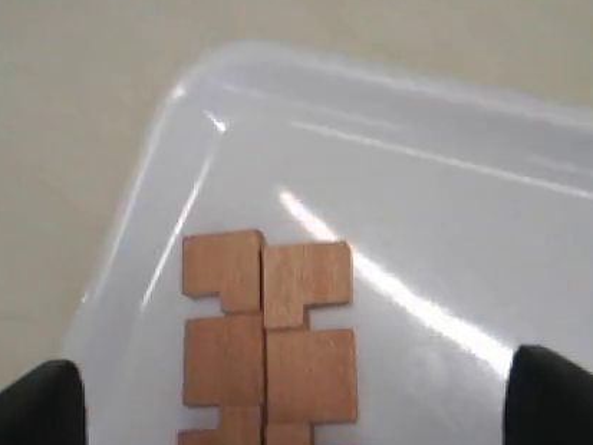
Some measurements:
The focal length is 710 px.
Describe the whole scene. A glossy, whitish tray with rounded corners rests on a blurry beige surface. Reddish-brown wooden pieces are grouped inside it, and bright streaks of light reflect off the tray. Two dark gripper tips show at the left and right edges near the bottom.
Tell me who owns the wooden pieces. The photo can't tell me that.
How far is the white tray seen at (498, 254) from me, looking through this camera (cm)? The scene depth at the white tray seen at (498, 254) is 19.8 centimetres.
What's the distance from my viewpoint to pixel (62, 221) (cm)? The image puts pixel (62, 221) at a depth of 23.2 centimetres.
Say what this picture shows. Several reddish-brown wooden pieces sit close together in a shiny pale tray, with dark gripper tips at the lower corners.
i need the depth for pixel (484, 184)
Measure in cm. Along the camera's viewing axis, pixel (484, 184) is 20.3 centimetres out.
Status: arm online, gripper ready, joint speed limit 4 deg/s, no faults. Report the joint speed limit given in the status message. 4 deg/s
